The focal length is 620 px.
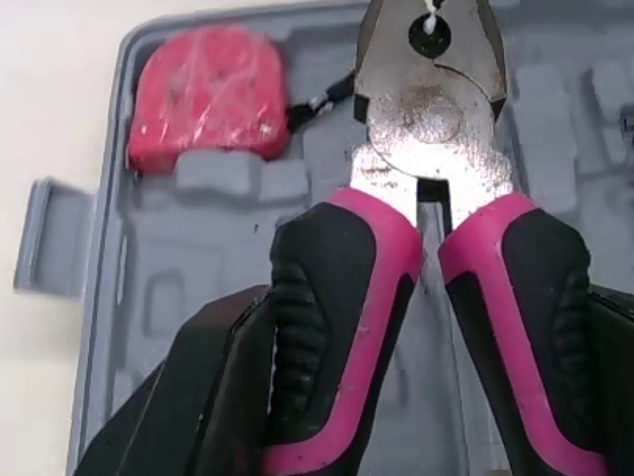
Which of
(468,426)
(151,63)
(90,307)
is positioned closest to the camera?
(468,426)

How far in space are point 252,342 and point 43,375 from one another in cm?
16.8

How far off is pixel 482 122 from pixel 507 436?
52 millimetres

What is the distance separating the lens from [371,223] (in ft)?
0.315

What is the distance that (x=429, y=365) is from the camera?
18.8 centimetres

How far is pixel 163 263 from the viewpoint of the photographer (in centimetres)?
22.1

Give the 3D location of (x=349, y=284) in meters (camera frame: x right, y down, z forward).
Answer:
(0.005, 0.007, 0.090)

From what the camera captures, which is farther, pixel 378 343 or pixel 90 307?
pixel 90 307

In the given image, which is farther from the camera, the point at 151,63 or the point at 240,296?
the point at 151,63

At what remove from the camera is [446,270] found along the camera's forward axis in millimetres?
98

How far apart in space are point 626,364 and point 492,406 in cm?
1.9

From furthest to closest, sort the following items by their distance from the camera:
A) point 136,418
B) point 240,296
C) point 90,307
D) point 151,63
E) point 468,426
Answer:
1. point 151,63
2. point 90,307
3. point 468,426
4. point 240,296
5. point 136,418

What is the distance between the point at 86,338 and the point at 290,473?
144 mm

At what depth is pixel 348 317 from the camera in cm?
8.7

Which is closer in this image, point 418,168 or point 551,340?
point 551,340

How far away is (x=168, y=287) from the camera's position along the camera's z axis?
216 millimetres

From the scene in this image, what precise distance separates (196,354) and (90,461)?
15mm

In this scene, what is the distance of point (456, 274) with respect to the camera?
93 mm

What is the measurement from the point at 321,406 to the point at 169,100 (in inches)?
7.06

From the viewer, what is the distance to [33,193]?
20.8cm

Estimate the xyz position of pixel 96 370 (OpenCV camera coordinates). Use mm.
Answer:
(-71, 43, 203)

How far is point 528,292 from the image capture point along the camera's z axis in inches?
3.25

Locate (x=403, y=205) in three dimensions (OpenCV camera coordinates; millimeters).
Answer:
(15, -5, 103)
